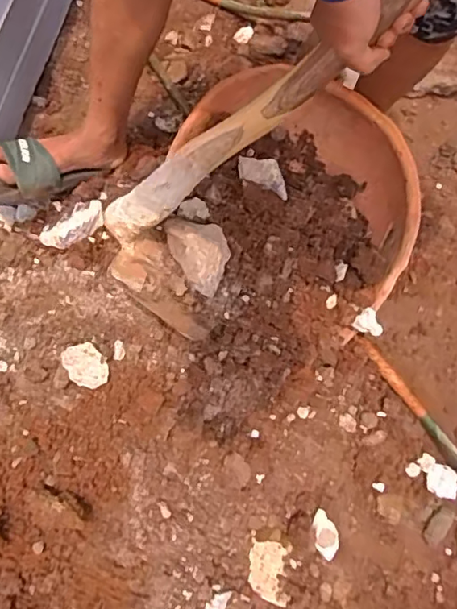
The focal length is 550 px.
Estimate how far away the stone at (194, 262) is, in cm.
79.9
